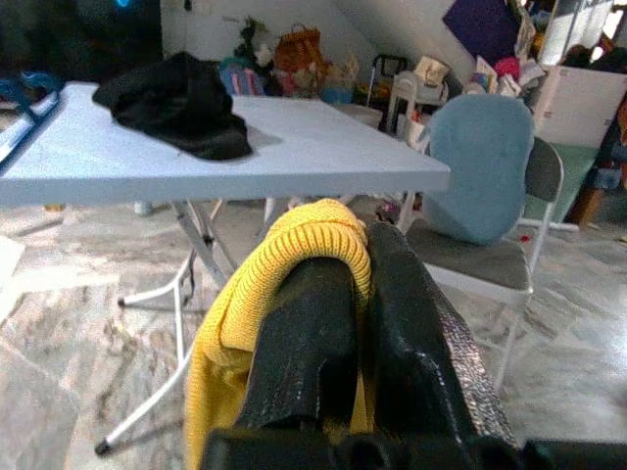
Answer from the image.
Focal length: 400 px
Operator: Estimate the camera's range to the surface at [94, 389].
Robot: 103.6cm
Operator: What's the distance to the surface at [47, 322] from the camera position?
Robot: 120.1cm
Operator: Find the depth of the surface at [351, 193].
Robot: 68.1cm
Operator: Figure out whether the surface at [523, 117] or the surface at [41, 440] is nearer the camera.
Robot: the surface at [41, 440]
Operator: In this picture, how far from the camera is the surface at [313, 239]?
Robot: 7.0cm
